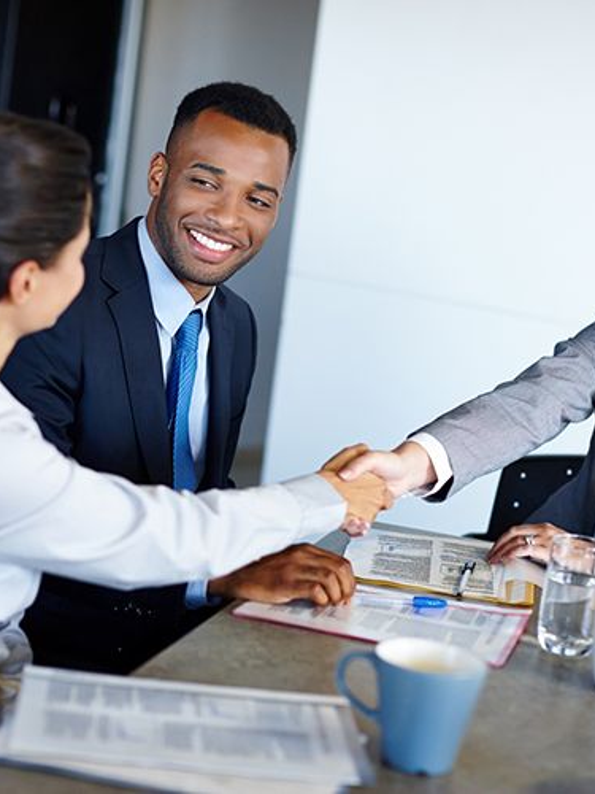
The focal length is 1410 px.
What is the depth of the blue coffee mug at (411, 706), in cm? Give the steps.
Opposite edges: (334, 674), (488, 674)
Actual span parallel to the image plane ≈ 13.0 cm
Span in the image = 488 − 334 = 154 px
Distance = focal length × actual span / span in the image = 1410 × 13.0 / 154 = 119.0 cm
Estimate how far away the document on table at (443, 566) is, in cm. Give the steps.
Opposite edges: (343, 550), (542, 580)
Actual span parallel to the image plane ≈ 27.2 cm
Span in the image = √((542 − 343)² + (580 − 550)²) = 201 px
Distance = focal length × actual span / span in the image = 1410 × 27.2 / 201 = 190.8 cm
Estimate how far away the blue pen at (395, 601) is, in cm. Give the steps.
Opposite edges: (353, 599), (448, 605)
Actual span parallel to the image plane ≈ 11.6 cm
Span in the image = √((448 − 353)² + (605 − 599)²) = 95 px
Distance = focal length × actual span / span in the image = 1410 × 11.6 / 95 = 172.2 cm
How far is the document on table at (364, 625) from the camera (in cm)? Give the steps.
Opposite edges: (244, 603), (519, 640)
Actual span parallel to the image plane ≈ 32.6 cm
Span in the image = √((519 − 244)² + (640 − 603)²) = 277 px
Distance = focal length × actual span / span in the image = 1410 × 32.6 / 277 = 165.9 cm
